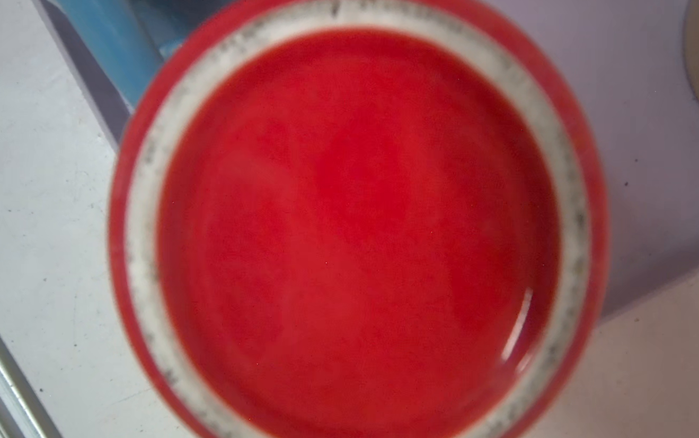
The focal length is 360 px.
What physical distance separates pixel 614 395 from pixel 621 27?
15.2 cm

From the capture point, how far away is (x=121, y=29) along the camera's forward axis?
85 millimetres

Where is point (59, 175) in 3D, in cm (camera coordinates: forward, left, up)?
(16.6, 13.3, 1.8)

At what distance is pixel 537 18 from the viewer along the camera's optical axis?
0.496 feet

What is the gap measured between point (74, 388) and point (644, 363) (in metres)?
0.269

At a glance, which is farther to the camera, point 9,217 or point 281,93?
point 9,217

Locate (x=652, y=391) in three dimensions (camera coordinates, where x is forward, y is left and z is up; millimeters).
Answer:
(160, -140, -75)

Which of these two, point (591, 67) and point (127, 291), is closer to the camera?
point (127, 291)

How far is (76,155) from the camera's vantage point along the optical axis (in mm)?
165

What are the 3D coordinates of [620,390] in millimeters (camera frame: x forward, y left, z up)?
(161, -126, -74)

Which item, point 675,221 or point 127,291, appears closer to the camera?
point 127,291

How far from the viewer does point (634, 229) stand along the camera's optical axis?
153mm

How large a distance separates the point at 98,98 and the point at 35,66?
41mm

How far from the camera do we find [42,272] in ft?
0.556

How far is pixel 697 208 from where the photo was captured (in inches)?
5.98

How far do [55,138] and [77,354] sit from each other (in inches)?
3.76

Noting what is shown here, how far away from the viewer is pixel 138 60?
90 millimetres

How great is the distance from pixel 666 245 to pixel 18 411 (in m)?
0.312

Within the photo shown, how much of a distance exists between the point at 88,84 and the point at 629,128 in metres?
0.230

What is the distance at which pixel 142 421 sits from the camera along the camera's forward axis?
0.172 m

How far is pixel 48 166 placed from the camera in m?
0.166
